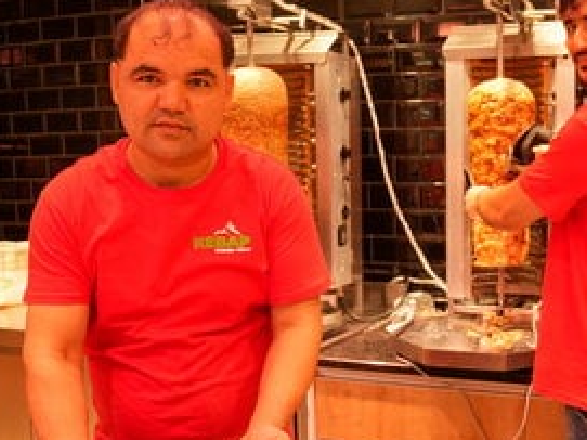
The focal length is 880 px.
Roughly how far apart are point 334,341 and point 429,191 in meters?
0.82

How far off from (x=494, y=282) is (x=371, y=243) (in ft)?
2.74

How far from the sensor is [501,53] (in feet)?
9.00

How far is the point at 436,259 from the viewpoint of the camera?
3.52m

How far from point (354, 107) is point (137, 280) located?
1.84 m

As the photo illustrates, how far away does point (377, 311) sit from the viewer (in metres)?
3.50

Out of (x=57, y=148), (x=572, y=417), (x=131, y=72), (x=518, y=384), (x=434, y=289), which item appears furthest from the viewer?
(x=57, y=148)

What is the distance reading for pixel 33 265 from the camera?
1.77 meters

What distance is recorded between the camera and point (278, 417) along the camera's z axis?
5.45 feet

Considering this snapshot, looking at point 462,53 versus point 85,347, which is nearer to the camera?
point 85,347

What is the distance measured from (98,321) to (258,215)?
365 millimetres

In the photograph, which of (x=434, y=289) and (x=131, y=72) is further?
(x=434, y=289)

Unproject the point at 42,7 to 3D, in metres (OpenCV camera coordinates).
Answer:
(-1.10, -0.96, 4.39)

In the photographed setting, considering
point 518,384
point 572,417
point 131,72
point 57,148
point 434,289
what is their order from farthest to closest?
point 57,148 → point 434,289 → point 518,384 → point 572,417 → point 131,72

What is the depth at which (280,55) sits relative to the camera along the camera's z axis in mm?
3151

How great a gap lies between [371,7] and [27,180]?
192 cm

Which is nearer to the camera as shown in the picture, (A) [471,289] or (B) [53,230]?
(B) [53,230]

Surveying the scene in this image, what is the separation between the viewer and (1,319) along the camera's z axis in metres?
3.69

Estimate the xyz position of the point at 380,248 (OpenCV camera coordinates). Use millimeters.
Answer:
(363, 116, 3623)

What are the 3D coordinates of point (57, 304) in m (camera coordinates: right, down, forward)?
(-0.42, 0.16, 1.74)

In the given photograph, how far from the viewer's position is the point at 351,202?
130 inches

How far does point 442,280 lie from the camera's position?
3.44 metres

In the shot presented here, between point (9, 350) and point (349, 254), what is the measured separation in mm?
1334
